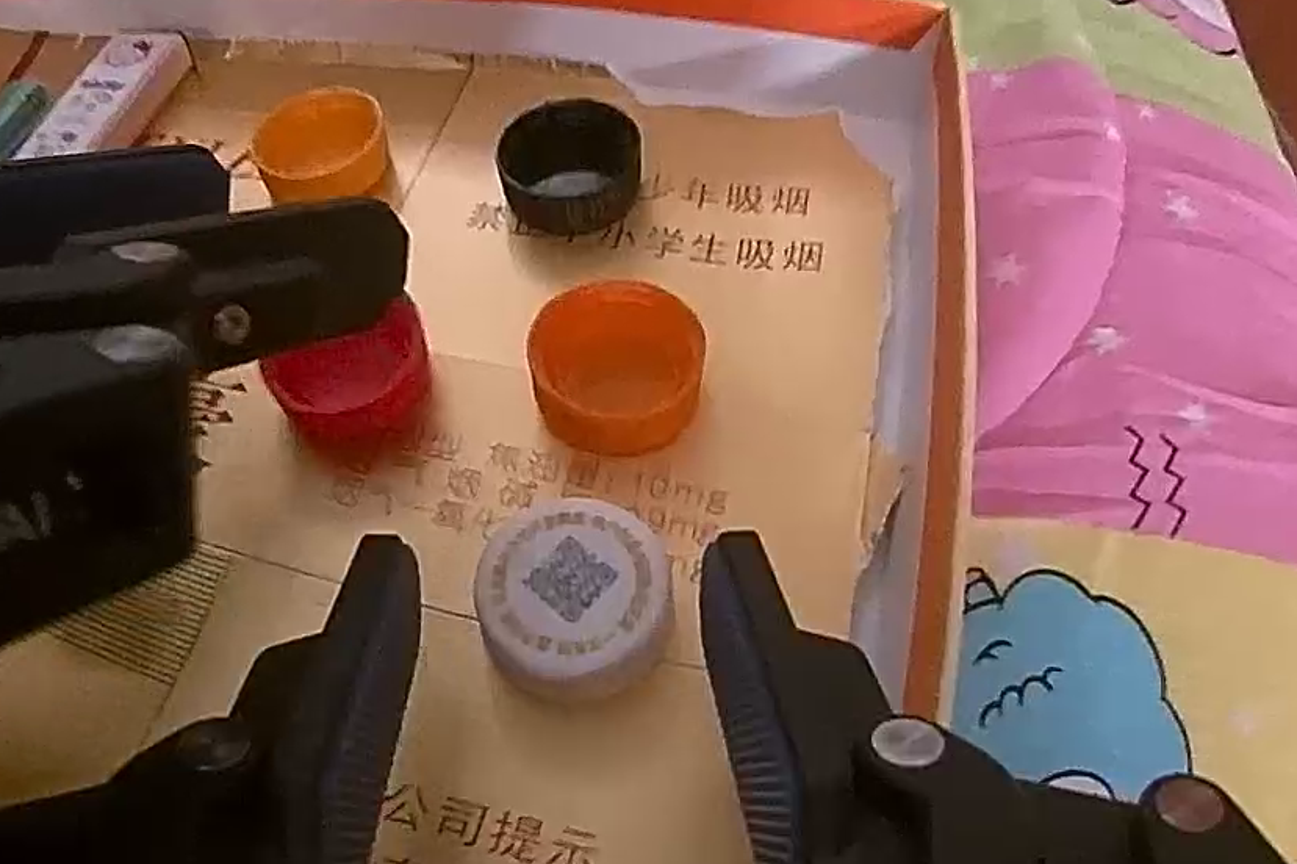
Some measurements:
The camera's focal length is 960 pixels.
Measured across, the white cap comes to 2.9 centimeters.
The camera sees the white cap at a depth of 13.7 centimeters.
